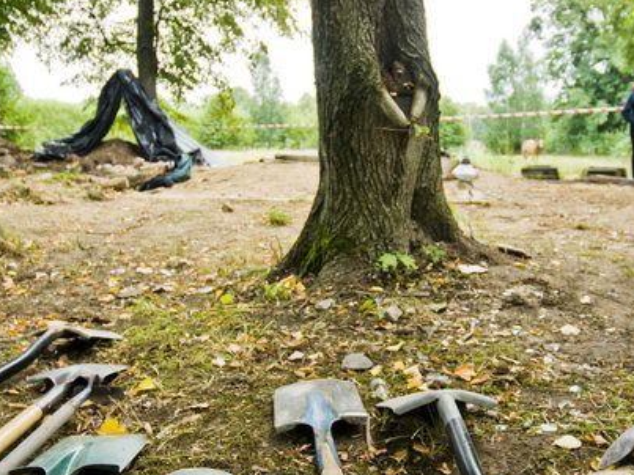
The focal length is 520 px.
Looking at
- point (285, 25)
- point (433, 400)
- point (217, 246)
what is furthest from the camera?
point (285, 25)

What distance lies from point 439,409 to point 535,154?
19.9 meters

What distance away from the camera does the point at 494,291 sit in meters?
2.88

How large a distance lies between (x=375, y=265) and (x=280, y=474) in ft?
5.08

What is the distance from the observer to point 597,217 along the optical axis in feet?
19.3

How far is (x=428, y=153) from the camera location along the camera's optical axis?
3.24 m

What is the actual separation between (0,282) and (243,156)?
15105mm

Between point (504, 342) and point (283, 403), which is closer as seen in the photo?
point (283, 403)

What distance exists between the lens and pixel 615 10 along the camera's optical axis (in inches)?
612

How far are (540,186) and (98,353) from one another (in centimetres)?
853

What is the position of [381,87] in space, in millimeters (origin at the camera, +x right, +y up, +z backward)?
(367, 794, -2937)

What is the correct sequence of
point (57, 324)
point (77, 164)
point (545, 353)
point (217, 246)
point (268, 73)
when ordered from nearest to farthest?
point (545, 353), point (57, 324), point (217, 246), point (77, 164), point (268, 73)

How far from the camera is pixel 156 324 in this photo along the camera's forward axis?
9.56 feet

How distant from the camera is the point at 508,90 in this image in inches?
2129

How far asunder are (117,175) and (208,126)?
28.1m

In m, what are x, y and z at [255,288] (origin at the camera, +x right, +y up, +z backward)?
(-0.36, -0.33, -3.26)

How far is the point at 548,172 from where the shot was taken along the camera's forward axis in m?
10.5

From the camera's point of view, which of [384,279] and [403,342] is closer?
[403,342]

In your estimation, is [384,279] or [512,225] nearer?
[384,279]

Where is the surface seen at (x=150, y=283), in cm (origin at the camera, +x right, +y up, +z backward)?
(-115, -35, -377)

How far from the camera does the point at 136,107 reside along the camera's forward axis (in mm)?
13612

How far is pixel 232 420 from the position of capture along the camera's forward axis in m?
1.97

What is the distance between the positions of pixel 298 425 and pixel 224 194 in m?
7.42
